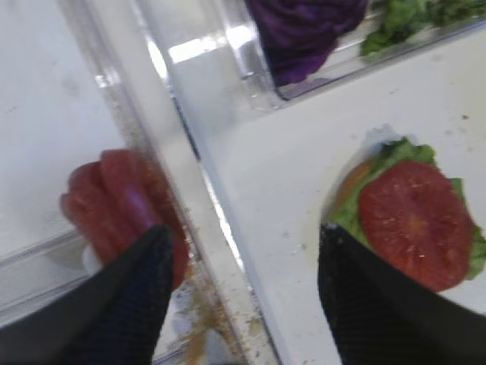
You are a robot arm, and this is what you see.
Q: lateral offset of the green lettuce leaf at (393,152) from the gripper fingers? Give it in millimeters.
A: The lateral shift required before the jaws line up with the green lettuce leaf at (393,152) is 95 mm to the right.
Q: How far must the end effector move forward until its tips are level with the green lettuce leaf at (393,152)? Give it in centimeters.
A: The along-axis distance from the fingertips to the green lettuce leaf at (393,152) works out to 12.1 cm.
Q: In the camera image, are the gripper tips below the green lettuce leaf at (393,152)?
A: Yes.
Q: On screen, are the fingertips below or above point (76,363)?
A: In the photo, the fingertips are above point (76,363).
